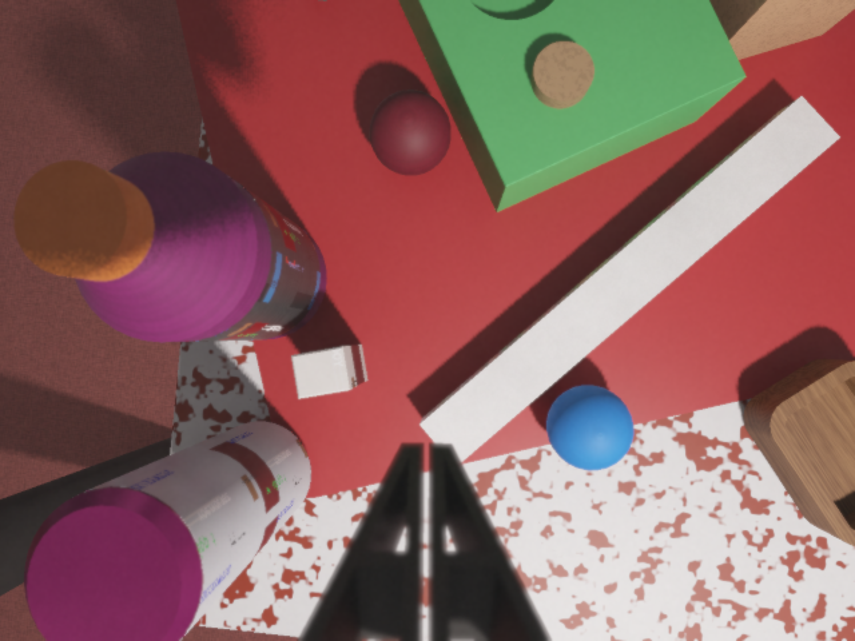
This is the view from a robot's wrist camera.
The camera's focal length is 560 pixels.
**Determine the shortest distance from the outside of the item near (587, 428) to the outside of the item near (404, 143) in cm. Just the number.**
13

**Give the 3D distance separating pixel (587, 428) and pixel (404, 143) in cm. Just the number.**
15

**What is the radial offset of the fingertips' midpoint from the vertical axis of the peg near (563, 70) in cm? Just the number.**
14

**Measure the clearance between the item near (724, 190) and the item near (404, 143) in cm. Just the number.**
9

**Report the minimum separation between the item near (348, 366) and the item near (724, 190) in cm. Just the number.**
3

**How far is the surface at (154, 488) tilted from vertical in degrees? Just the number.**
0

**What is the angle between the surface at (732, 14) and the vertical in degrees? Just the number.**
0

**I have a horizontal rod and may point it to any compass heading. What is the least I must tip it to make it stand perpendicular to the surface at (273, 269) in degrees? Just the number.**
0

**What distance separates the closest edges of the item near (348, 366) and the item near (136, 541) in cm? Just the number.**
3

